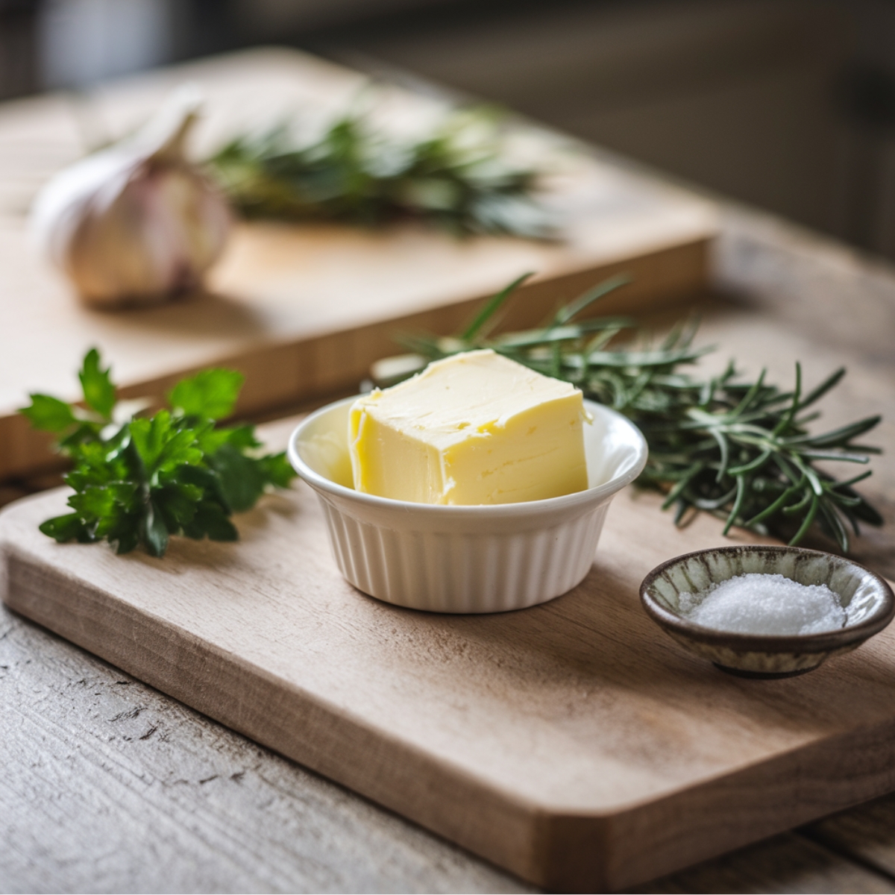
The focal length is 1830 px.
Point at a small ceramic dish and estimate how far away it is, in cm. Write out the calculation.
Location: (462, 534)
Opposite edges: (328, 523), (603, 523)
Apparent size = 603 - 328 = 275 px
True size ~ 7.0 cm
Distance from the camera = focal length * true size / apparent size = 1830 * 7.0 / 275 = 46.6 cm
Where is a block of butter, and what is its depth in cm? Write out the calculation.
Location: (470, 435)
Opposite edges: (348, 440), (582, 429)
Apparent size = sqrt((582 - 348)**2 + (440 - 429)**2) = 234 px
True size ~ 6.0 cm
Distance from the camera = focal length * true size / apparent size = 1830 * 6.0 / 234 = 46.9 cm
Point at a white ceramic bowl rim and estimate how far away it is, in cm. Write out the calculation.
Location: (477, 509)
Opposite edges: (294, 468), (635, 476)
Apparent size = sqrt((635 - 294)**2 + (476 - 468)**2) = 341 px
True size ~ 8.6 cm
Distance from the camera = focal length * true size / apparent size = 1830 * 8.6 / 341 = 46.2 cm
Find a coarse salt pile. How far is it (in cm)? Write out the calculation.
Location: (765, 605)
Opposite edges: (679, 604), (844, 609)
Apparent size = sqrt((844 - 679)**2 + (609 - 604)**2) = 165 px
True size ~ 4.0 cm
Distance from the camera = focal length * true size / apparent size = 1830 * 4.0 / 165 = 44.4 cm
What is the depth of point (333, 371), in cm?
67.4
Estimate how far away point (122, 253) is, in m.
0.678
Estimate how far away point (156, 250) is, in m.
0.680
